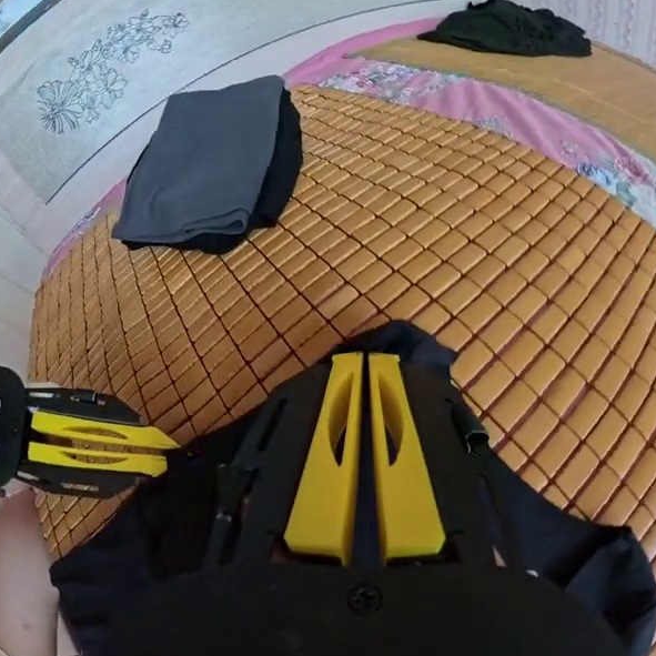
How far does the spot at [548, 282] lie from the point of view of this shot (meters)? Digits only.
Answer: 0.247
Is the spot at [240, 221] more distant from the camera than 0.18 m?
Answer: yes
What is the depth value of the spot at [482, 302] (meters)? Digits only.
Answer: 0.256
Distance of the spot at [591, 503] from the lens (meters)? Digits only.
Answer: 0.154
